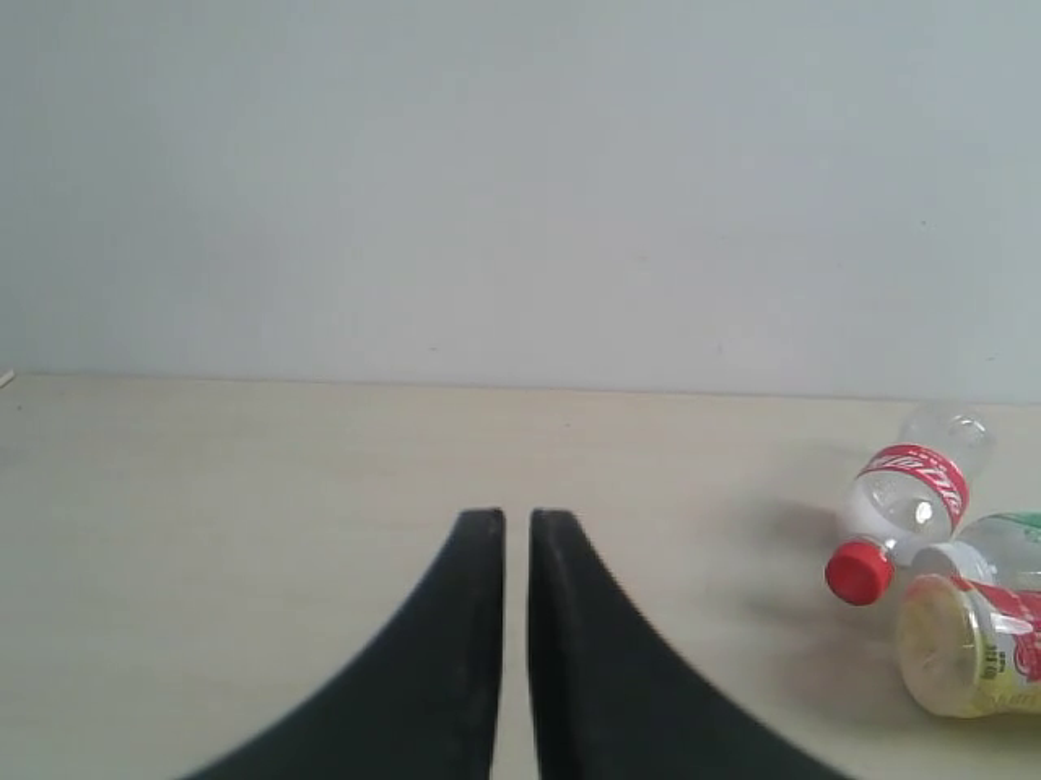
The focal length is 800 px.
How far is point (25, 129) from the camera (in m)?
0.593
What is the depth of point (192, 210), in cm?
62.5
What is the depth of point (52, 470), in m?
0.557
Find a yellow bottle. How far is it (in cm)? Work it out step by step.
Position in the image: (966, 634)
Opposite edges: (968, 582), (968, 717)
Size in the image = 717 − 582 = 135 px
Actual size ≈ 5.9 cm
Depth = focal length × actual size / size in the image = 800 × 5.9 / 135 = 35.0 cm
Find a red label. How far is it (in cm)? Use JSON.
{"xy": [908, 459], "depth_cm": 49.0}
